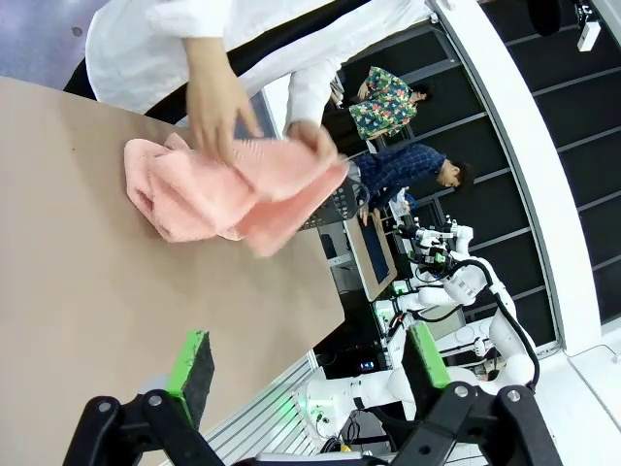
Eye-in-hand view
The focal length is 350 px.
pixel [419, 136] distance to camera ... 4.76 metres
more distant of pixel [545, 311] / pixel [315, 402] ... pixel [545, 311]
viewer distance to pixel [597, 335] ... 3.61 metres
pixel [87, 121] depth value ... 0.48 metres
pixel [493, 80] observed depth ... 4.06 metres
pixel [520, 221] distance from viewpoint ... 4.29 metres
line length pixel [520, 221] to pixel [493, 80] ... 2.01 metres
